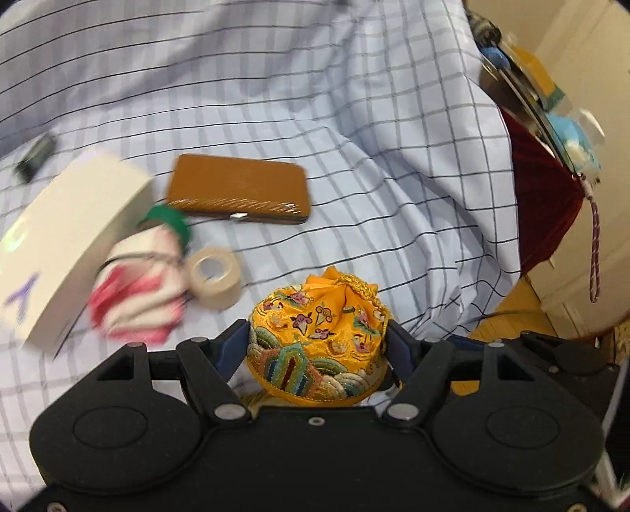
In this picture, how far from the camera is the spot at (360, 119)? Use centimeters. Close to 36.2 centimeters.
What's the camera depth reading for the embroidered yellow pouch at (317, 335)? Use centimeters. Somewhere near 12.6 centimeters.
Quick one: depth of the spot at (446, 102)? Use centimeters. About 28.6 centimeters.
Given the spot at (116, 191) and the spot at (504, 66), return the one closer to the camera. the spot at (116, 191)
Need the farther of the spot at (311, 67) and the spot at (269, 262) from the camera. I think the spot at (311, 67).
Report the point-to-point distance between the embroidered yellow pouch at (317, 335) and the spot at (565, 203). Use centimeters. It comes to 31.7 centimeters.
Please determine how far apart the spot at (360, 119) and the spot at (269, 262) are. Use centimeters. About 23.4 centimeters.
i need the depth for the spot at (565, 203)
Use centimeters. Depth: 24.1 centimeters.
